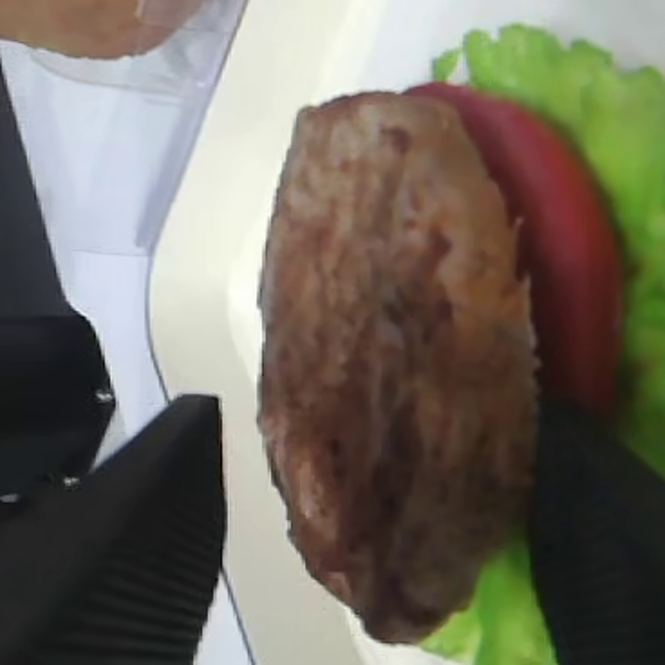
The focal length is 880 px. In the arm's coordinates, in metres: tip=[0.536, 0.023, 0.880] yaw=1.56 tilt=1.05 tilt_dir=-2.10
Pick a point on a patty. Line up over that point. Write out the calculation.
Patty: pixel (394, 454)
Where the gripper would land: (409, 440)
Error right in the picture ≈ -0.003 m
Error up in the picture ≈ -0.002 m
Picture right, in the arm's axes = (cos(yaw), sin(yaw)) = (cos(1.56), sin(1.56)) = (0.011, 1.000)
Picture up, in the arm's axes = (-sin(yaw), cos(yaw)) = (-1.000, 0.011)
Move = error right × picture right + error up × picture up = -0.003 × (0.011, 1.000) + (-0.002) × (-1.000, 0.011) = (0.002, -0.003) m
Target = tip + move = (0.536, 0.023) + (0.002, -0.003) = (0.538, 0.020) m
Length of the move = √(0.002² + (-0.003)²) = 0.004 m
Lined up already (within 0.02 m)? 0.004 < 0.02, so yes
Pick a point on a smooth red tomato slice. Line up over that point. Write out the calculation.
Smooth red tomato slice: pixel (566, 262)
Where the gripper would land: (409, 440)
Error right in the picture ≈ 0.009 m
Error up in the picture ≈ 0.026 m
Picture right, in the arm's axes = (cos(yaw), sin(yaw)) = (cos(1.56), sin(1.56)) = (0.011, 1.000)
Picture up, in the arm's axes = (-sin(yaw), cos(yaw)) = (-1.000, 0.011)
Move = error right × picture right + error up × picture up = 0.009 × (0.011, 1.000) + 0.026 × (-1.000, 0.011) = (-0.026, 0.009) m
Target = tip + move = (0.536, 0.023) + (-0.026, 0.009) = (0.510, 0.032) m
Length of the move = √((-0.026)² + 0.009²) = 0.028 m
Lined up already (within 0.02 m)? 0.028 ≥ 0.02, so no
